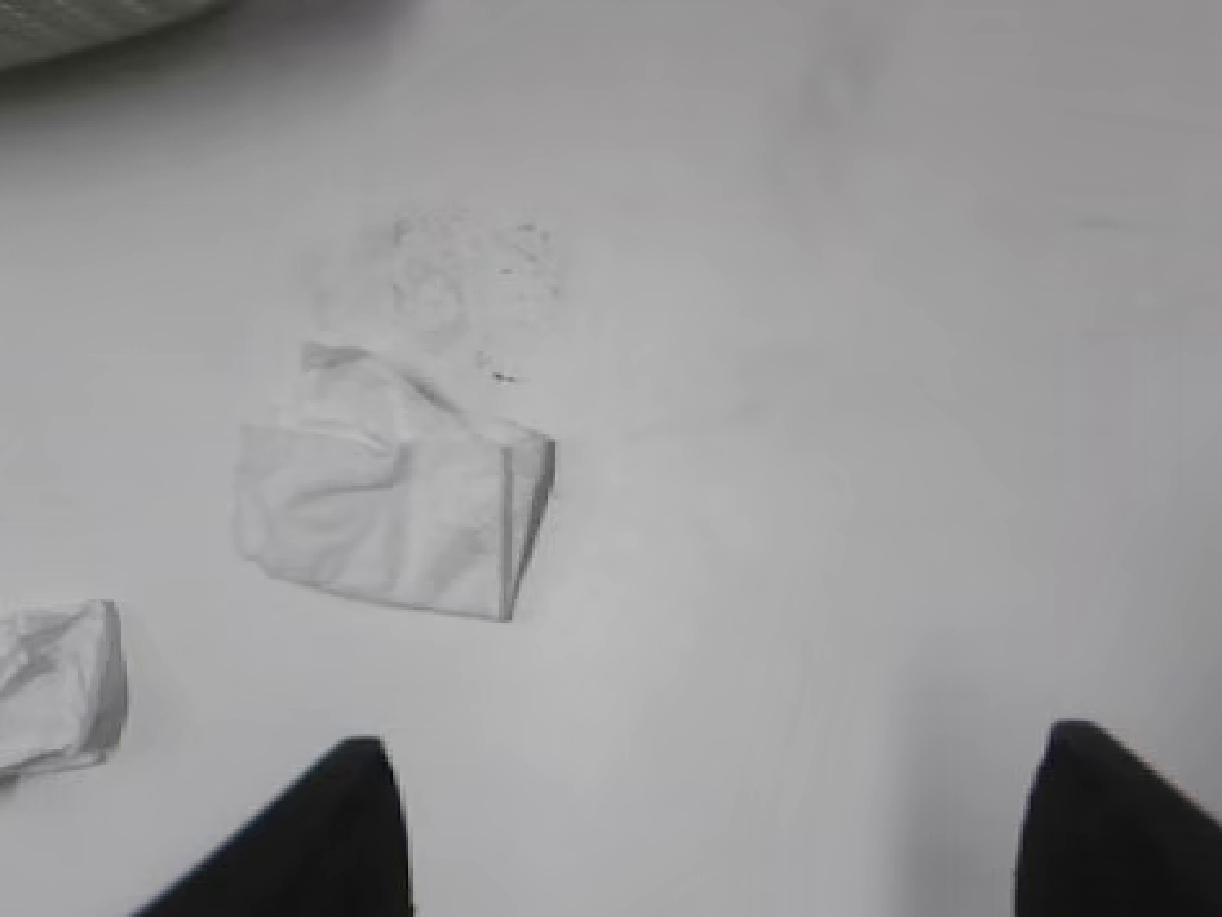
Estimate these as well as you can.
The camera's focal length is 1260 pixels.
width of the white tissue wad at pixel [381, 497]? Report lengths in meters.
About 0.052 m.
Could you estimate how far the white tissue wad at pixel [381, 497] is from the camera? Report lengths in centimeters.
About 28.8 cm.
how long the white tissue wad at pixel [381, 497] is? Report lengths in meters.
About 0.073 m.
